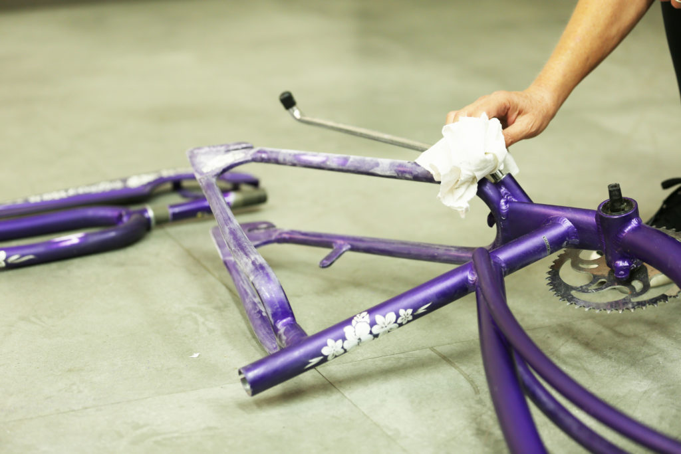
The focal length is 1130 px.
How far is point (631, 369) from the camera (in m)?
1.24
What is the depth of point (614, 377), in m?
1.23
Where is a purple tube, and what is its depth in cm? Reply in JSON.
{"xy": [394, 312], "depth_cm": 117.7}
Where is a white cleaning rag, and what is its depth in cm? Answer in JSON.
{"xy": [466, 159], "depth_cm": 122.0}
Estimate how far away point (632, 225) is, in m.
1.16
